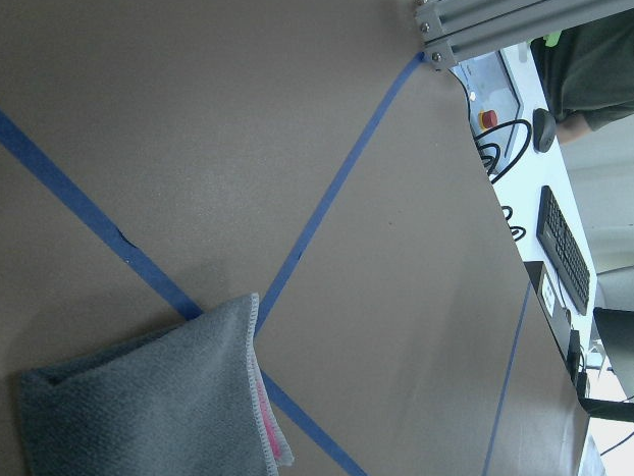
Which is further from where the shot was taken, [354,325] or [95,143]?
[354,325]

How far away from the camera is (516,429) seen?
622 millimetres

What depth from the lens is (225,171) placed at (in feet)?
0.940

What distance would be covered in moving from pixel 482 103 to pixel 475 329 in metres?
0.425

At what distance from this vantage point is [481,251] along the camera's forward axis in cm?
57.2

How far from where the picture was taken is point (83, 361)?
21.3 cm

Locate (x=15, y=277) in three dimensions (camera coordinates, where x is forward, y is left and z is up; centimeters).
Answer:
(19.8, 12.7, -1.7)

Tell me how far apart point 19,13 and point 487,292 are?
1.737 ft

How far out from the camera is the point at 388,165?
427 mm

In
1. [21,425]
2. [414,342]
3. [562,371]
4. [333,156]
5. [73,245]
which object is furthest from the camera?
[562,371]

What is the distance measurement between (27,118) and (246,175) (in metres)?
0.125

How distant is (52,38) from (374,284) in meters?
0.282

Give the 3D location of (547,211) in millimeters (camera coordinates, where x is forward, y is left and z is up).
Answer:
(1104, -538, 62)

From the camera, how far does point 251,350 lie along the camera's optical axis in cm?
27.4

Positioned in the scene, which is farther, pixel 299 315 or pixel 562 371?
pixel 562 371

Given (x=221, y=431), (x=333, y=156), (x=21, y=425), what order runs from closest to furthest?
(x=21, y=425) → (x=221, y=431) → (x=333, y=156)

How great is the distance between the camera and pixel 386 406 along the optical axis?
1.314 feet

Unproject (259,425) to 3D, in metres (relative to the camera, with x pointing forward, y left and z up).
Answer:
(0.275, 0.034, -0.109)

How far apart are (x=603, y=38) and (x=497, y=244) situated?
101.1cm

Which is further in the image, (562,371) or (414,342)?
(562,371)

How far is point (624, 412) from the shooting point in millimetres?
908

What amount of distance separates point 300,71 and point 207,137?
0.342ft

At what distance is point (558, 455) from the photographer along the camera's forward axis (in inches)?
29.77
